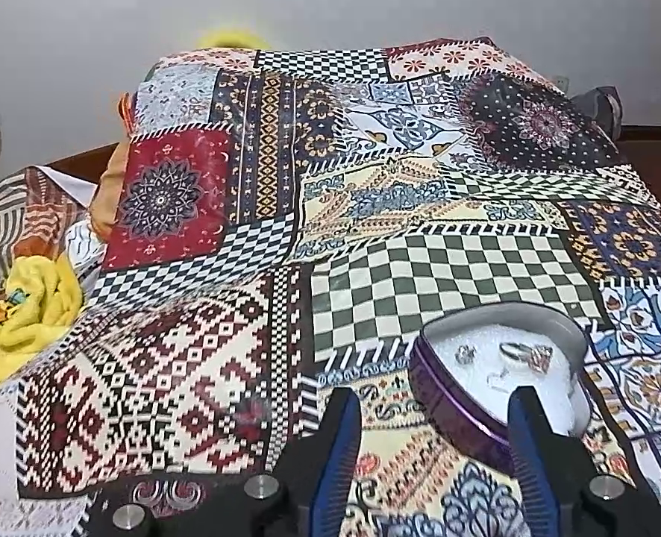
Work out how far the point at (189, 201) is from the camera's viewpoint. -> Approximately 0.564 m.
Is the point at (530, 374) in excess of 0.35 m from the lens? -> No.
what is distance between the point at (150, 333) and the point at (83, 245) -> Somewhere around 0.402 m.
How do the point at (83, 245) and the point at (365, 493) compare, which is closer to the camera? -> Should be the point at (365, 493).
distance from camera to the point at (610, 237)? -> Its depth is about 0.350 m.
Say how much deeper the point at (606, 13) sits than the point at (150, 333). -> That's about 1.032 m.
